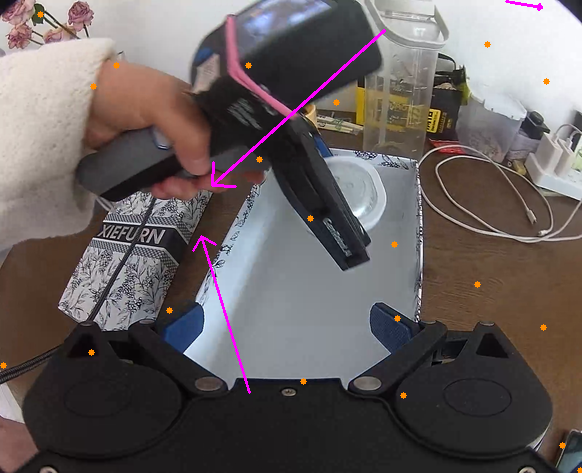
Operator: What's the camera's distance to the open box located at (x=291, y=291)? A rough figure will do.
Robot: 283 mm
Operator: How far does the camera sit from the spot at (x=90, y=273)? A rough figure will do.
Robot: 278 mm
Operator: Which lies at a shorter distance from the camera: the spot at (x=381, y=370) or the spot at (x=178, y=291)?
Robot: The spot at (x=381, y=370)
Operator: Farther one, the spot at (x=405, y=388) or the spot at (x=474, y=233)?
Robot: The spot at (x=474, y=233)
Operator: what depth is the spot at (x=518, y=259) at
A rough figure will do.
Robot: 257 mm
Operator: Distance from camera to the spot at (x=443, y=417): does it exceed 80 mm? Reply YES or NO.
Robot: NO
